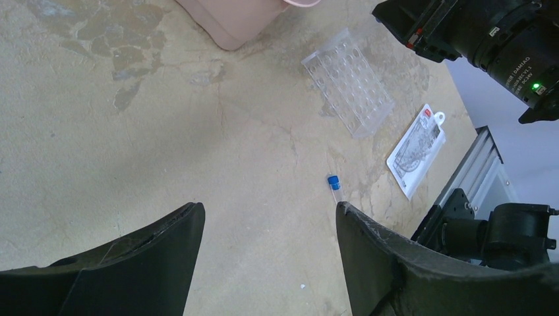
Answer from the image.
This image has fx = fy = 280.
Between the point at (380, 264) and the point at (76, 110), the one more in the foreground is the point at (380, 264).
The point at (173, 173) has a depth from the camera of 27 cm.
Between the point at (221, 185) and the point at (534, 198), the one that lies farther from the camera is the point at (534, 198).
